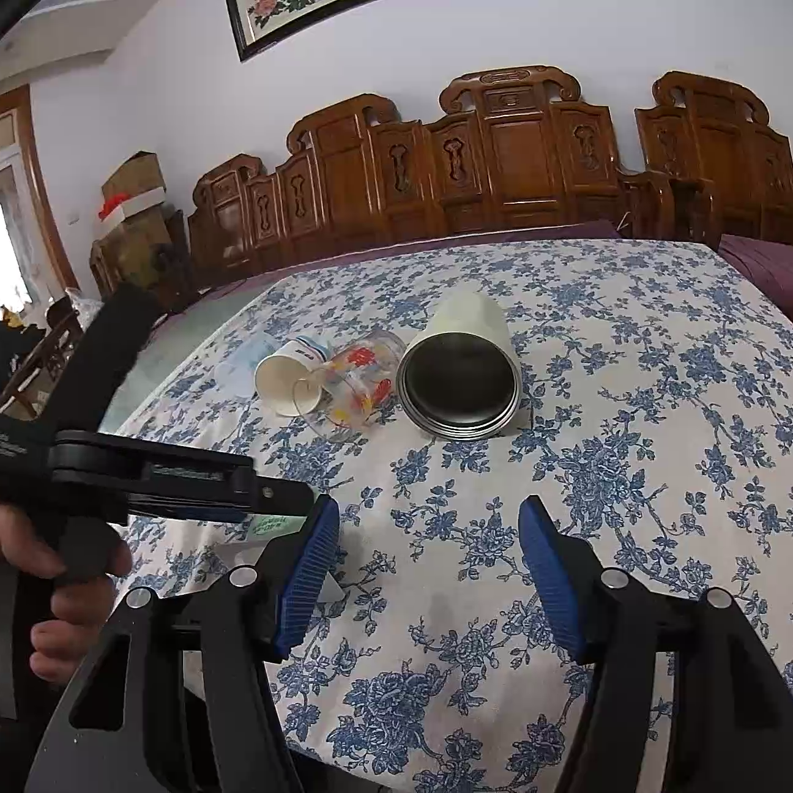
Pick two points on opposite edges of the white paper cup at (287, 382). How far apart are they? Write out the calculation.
Physical size ≈ 8.4 cm
Edges: (280, 415), (299, 336)
Apparent size = √((299 − 280)² + (415 − 336)²) = 81 px
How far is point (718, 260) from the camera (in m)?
0.49
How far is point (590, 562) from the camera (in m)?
0.09
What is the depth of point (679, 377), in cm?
29.1
